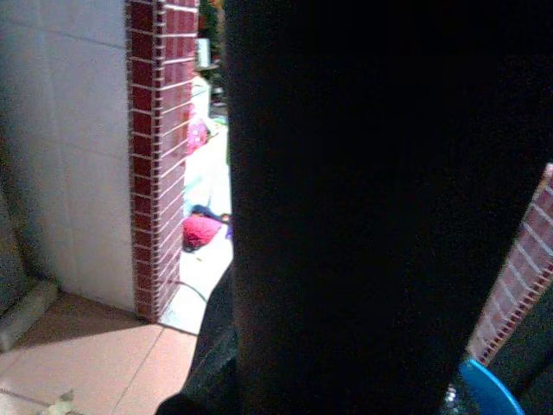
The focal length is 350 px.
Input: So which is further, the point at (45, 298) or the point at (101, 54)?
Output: point at (45, 298)
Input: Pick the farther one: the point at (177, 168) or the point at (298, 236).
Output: point at (177, 168)
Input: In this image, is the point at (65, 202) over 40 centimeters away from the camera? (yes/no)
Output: yes
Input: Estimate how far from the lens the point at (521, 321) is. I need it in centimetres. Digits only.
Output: 81.0
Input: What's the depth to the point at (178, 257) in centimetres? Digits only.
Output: 109.2
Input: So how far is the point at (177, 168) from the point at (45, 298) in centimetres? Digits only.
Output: 55.0
